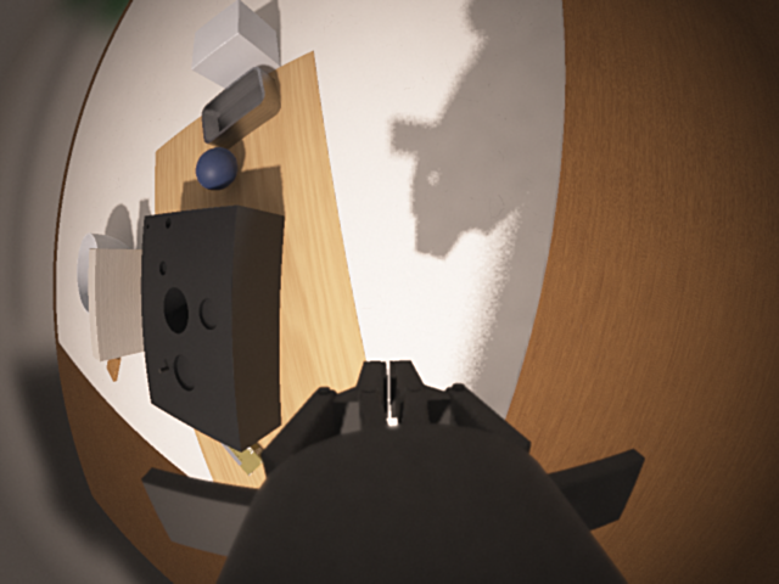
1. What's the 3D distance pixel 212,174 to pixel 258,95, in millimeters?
about 100 millimetres
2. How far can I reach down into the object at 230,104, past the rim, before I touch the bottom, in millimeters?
about 23 millimetres
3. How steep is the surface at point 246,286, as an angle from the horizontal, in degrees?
about 90°
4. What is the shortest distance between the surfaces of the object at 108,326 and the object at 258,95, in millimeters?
about 157 millimetres
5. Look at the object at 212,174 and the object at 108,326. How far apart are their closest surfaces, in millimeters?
about 133 millimetres
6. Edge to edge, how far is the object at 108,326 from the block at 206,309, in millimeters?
about 67 millimetres
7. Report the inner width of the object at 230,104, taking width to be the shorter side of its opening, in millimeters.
about 48 millimetres
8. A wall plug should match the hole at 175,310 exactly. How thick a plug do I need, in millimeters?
about 41 millimetres
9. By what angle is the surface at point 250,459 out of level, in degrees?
about 1°
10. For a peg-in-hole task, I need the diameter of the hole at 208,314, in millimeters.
about 25 millimetres
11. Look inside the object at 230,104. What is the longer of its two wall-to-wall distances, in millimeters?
about 77 millimetres
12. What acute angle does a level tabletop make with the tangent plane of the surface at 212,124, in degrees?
about 88°
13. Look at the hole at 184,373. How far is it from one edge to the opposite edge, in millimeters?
about 34 millimetres
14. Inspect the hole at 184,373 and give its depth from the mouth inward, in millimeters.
about 4 millimetres
